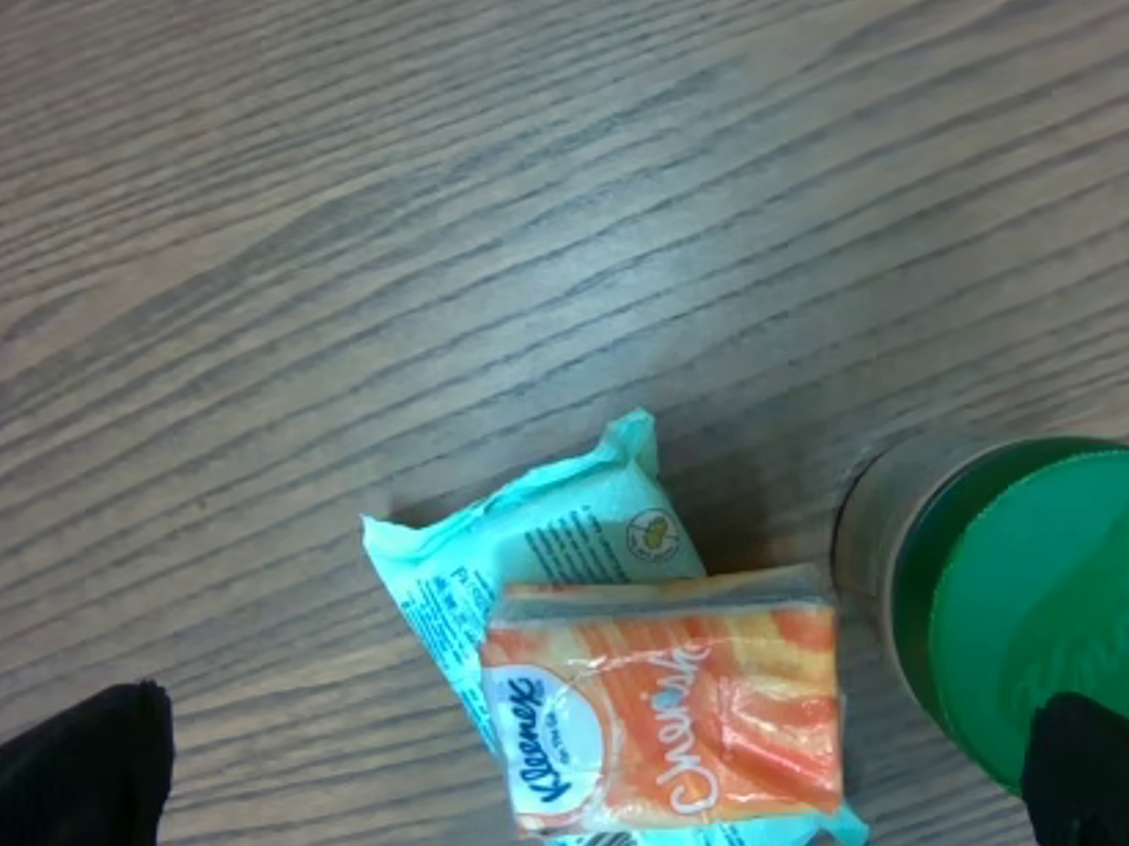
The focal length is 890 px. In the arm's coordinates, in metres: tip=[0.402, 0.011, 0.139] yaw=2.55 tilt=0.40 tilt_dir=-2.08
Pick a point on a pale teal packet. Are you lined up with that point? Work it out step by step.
Pale teal packet: at (578, 526)
Going straight down, the gripper lands at: (623, 547)
Gap right in the image ≈ -0.011 m
Gap up in the image ≈ 0.005 m
Image right, in the arm's axes = (cos(yaw), sin(yaw)) = (cos(2.55), sin(2.55)) = (-0.830, 0.558)
Image up, in the arm's axes = (-sin(yaw), cos(yaw)) = (-0.558, -0.830)
Move = gap right × image right + gap up × image up = -0.011 × (-0.830, 0.558) + 0.005 × (-0.558, -0.830) = (0.006, -0.010) m
Target = tip + move = (0.402, 0.011) + (0.006, -0.010) = (0.408, 0.001) m
Length of the move = √(0.006² + (-0.010)²) = 0.012 m
Lined up (within 0.02 m)? 0.012 < 0.02, so yes
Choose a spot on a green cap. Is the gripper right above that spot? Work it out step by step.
Green cap: at (1122, 586)
Going straight down, the gripper lands at: (623, 547)
Gap right in the image ≈ 0.086 m
Gap up in the image ≈ 0.005 m (measured in the arm's xy plane; from this camera angle, the point appears below the landing spot)
Image right, in the arm's axes = (cos(yaw), sin(yaw)) = (cos(2.55), sin(2.55)) = (-0.830, 0.558)
Image up, in the arm's axes = (-sin(yaw), cos(yaw)) = (-0.558, -0.830)
Move = gap right × image right + gap up × image up = 0.086 × (-0.830, 0.558) + 0.005 × (-0.558, -0.830) = (-0.074, 0.044) m
Target = tip + move = (0.402, 0.011) + (-0.074, 0.044) = (0.328, 0.055) m
Length of the move = √((-0.074)² + 0.044²) = 0.086 m
Lined up (within 0.02 m)? 0.086 ≥ 0.02, so no
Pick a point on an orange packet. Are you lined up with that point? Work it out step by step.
Orange packet: at (657, 682)
Going straight down, the gripper lands at: (623, 547)
Gap right in the image ≈ 0.008 m
Gap up in the image ≈ -0.021 m
Image right, in the arm's axes = (cos(yaw), sin(yaw)) = (cos(2.55), sin(2.55)) = (-0.830, 0.558)
Image up, in the arm's axes = (-sin(yaw), cos(yaw)) = (-0.558, -0.830)
Move = gap right × image right + gap up × image up = 0.008 × (-0.830, 0.558) + (-0.021) × (-0.558, -0.830) = (0.005, 0.022) m
Target = tip + move = (0.402, 0.011) + (0.005, 0.022) = (0.407, 0.033) m
Length of the move = √(0.005² + 0.022²) = 0.023 m
Lined up (within 0.02 m)? 0.023 ≥ 0.02, so no
